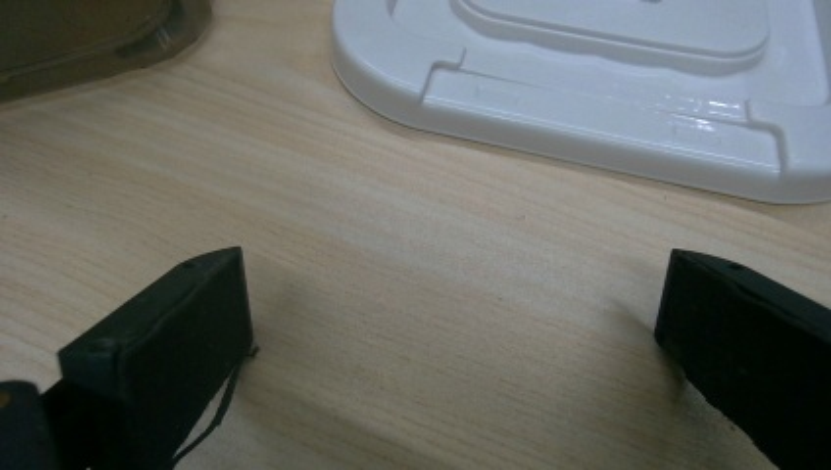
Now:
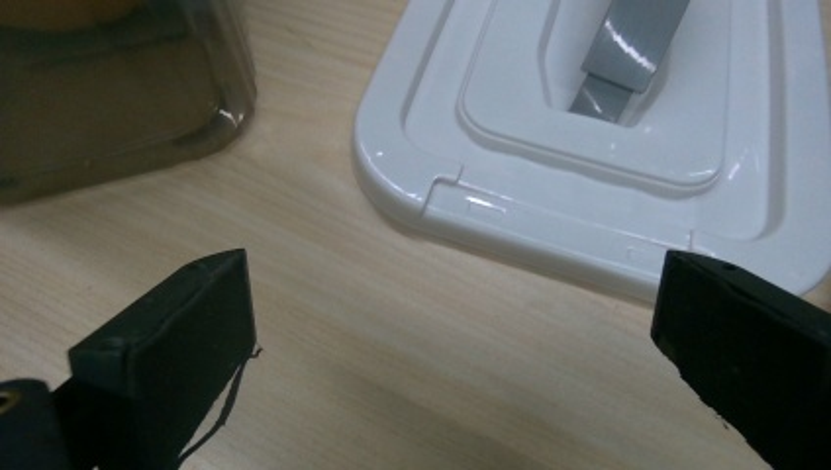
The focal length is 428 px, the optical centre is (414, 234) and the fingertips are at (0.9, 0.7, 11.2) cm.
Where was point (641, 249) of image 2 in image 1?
[689, 125]
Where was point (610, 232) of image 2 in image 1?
[648, 109]
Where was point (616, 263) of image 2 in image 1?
[659, 143]
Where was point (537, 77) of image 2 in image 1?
out of view
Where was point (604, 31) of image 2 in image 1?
out of view
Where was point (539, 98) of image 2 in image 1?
out of view
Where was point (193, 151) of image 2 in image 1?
[136, 59]
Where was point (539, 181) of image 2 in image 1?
[556, 64]
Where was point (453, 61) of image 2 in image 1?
out of view
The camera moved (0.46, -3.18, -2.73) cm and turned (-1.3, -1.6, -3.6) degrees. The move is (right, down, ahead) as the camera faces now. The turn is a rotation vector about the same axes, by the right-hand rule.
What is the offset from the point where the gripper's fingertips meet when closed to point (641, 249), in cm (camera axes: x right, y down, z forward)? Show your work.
In image 1: (689, 125)
Lens distortion: small
With the camera's turn undone = (689, 125) rotated by (1.3, 1.6, 3.6) degrees = (715, 131)
Disparity in y = 131 - 249 = -118 px
Pixels from centre = 131 - 234 = -103 px
Depth = (focal length * move down - pixels from centre * move ahead) / disparity = (428 * (-3.18) - (-103) * (-2.73)) / (-118) = (-1361.04 - 281.19) / (-118) = -1642.23 / (-118) = 13.9 cm
Right of the camera = (x - centre x) * depth / focal length = (641 - 414) * 13.9 / 428 = 7.4 cm
Down from the camera = (y - centre y) * depth / focal length = (249 - 234) * 13.9 / 428 = 0.5 cm
From the fingertips = (right, down, depth) - fingertips = (7.4, 0.5, 13.9) - (0.9, 0.7, 11.2) = (6.5, -0.2, 2.7) cm
Would closing now pinch that exact spot? no
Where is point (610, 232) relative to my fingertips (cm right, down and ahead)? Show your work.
In image 1: (648, 109)
Lens distortion: small
With the camera's turn undone = (648, 109) rotated by (1.3, 1.6, 3.6) degrees = (673, 112)
Disparity in y = 112 - 232 = -120 px
Pixels from centre = 112 - 234 = -122 px
Depth = (focal length * move down - pixels from centre * move ahead) / disparity = (428 * (-3.18) - (-122) * (-2.73)) / (-120) = (-1361.04 - 333.06) / (-120) = -1694.1 / (-120) = 14.1 cm
Right of the camera = (x - centre x) * depth / focal length = (610 - 414) * 14.1 / 428 = 6.5 cm
Down from the camera = (y - centre y) * depth / focal length = (232 - 234) * 14.1 / 428 = -0.1 cm
From the fingertips = (right, down, depth) - fingertips = (6.5, -0.1, 14.1) - (0.9, 0.7, 11.2) = (5.6, -0.8, 2.9) cm
Would closing now pinch that exact spot? no
